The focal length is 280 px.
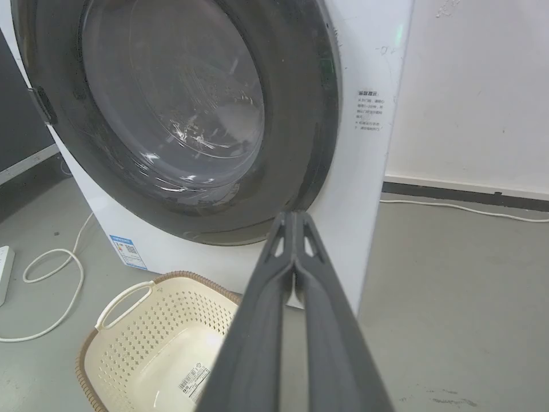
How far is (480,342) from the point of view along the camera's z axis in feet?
1.803

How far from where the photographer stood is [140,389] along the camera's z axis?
1.741ft

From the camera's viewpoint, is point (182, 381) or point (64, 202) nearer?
point (182, 381)

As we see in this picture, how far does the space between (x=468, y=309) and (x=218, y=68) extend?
70.6cm

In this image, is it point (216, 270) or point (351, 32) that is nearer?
point (351, 32)

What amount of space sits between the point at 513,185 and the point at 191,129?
939 millimetres

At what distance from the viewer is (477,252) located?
735 mm

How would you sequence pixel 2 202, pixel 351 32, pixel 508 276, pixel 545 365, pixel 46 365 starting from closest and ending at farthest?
pixel 351 32, pixel 545 365, pixel 46 365, pixel 508 276, pixel 2 202

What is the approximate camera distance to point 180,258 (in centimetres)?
65.1

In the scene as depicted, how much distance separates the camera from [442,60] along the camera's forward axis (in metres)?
0.701

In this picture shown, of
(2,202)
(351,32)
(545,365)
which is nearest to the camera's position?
(351,32)

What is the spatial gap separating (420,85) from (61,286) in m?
1.124

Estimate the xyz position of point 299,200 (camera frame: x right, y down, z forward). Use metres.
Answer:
(0.032, -0.007, 0.367)

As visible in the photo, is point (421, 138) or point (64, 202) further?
point (64, 202)

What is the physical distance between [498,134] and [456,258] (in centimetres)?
37.6

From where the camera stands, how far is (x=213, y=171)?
0.482 meters

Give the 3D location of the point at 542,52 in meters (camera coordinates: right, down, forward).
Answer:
(0.649, -0.373, 0.617)

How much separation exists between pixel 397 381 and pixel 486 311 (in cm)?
27.5

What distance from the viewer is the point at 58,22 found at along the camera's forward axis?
37.5cm

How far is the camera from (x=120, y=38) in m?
0.402

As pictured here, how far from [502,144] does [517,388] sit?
2.043 ft

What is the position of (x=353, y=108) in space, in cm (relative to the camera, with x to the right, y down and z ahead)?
(9.2, -11.5, 32.3)

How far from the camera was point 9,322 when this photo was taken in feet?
2.243
